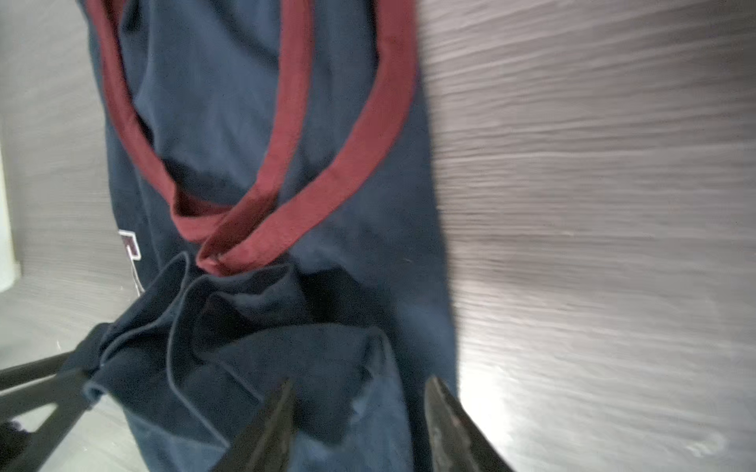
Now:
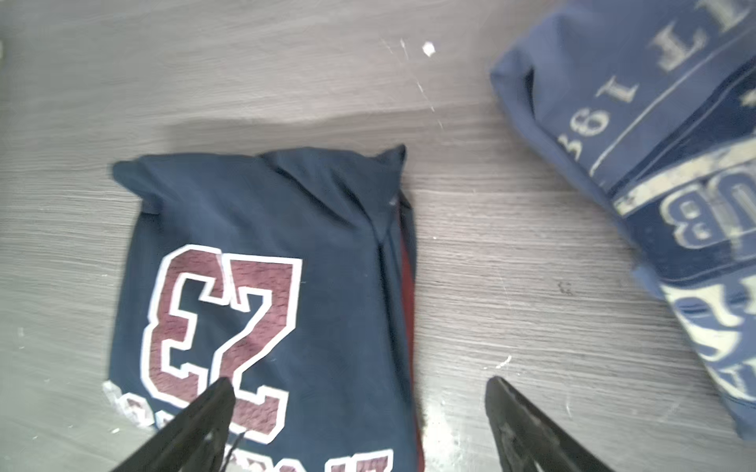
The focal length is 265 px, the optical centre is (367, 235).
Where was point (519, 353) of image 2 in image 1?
[733, 436]
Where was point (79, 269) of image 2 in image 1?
[96, 280]
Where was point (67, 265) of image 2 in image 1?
[85, 275]
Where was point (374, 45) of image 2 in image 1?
out of view
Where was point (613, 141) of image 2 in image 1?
out of view
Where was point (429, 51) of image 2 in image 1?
out of view
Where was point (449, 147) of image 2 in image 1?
[593, 72]
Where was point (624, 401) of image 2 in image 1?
out of view
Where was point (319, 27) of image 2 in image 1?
out of view
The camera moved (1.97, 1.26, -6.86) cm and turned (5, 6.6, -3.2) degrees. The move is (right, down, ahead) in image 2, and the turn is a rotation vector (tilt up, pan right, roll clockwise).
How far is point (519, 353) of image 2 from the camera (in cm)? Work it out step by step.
In image 1: (733, 436)
Lens distortion: small, but non-square pixels can throw off triangulation
Estimated depth ≈ 17.6 cm
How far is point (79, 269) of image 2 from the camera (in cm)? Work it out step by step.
In image 1: (96, 280)
Lens distortion: small
With the camera's turn undone = (96, 280) rotated by (-5, -6.6, 3.2) degrees = (15, 294)
Disparity in x = 15 - 79 = -64 px
Pixels from centre = 15 - 367 = -352 px
Depth = (focal length × move right - pixels from centre × move ahead) / disparity = (265 × 1.97 - (-352) × (-6.86)) / (-64) = (522.05 - 2414.72) / (-64) = -1892.67 / (-64) = 29.6 cm
